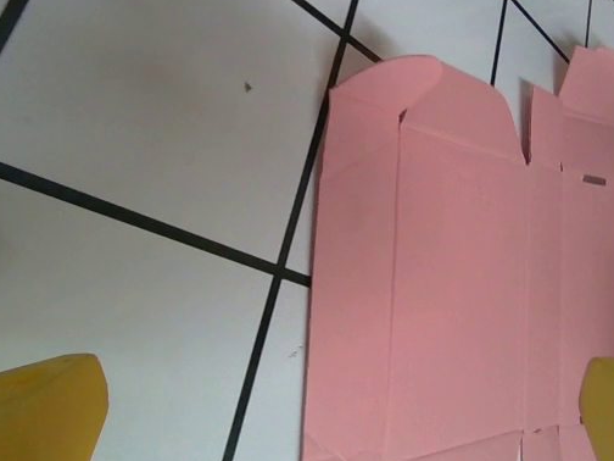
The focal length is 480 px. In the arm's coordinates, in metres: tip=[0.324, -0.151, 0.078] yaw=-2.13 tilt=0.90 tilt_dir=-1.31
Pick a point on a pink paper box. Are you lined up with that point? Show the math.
Pink paper box: pixel (480, 267)
Where the gripper would land if lowered straight down: (191, 341)
Error right in the picture ≈ 0.149 m
Error up in the picture ≈ 0.025 m
Picture right, in the arm's axes = (cos(yaw), sin(yaw)) = (cos(-2.13), sin(-2.13)) = (-0.531, -0.848)
Picture up, in the arm's axes = (-sin(yaw), cos(yaw)) = (0.848, -0.531)
Move = error right × picture right + error up × picture up = 0.149 × (-0.531, -0.848) + 0.025 × (0.848, -0.531) = (-0.058, -0.140) m
Target = tip + move = (0.324, -0.151) + (-0.058, -0.140) = (0.266, -0.291) m
Length of the move = √((-0.058)² + (-0.140)²) = 0.152 m
Lined up (within 0.02 m)? 0.152 ≥ 0.02, so no
